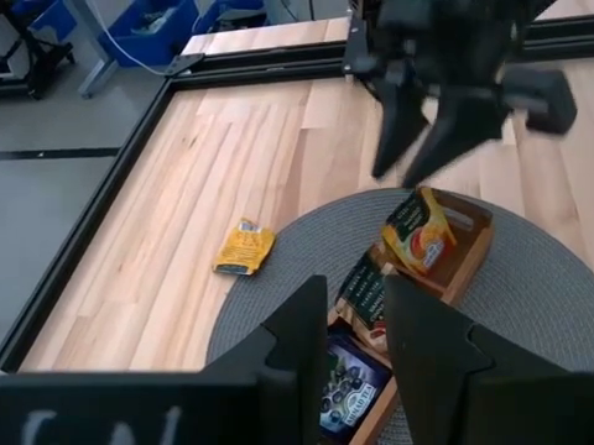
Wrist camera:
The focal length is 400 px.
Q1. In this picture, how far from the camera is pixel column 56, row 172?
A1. 2.198 meters

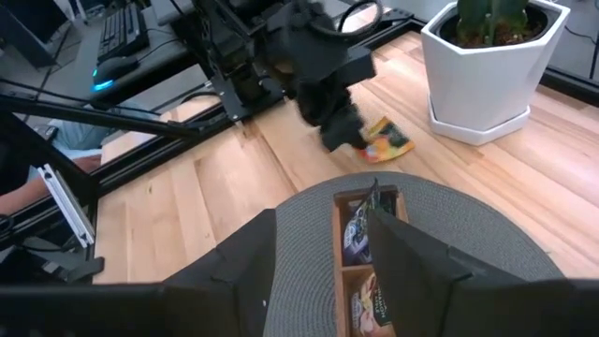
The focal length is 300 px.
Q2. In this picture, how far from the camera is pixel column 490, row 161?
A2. 0.387 meters

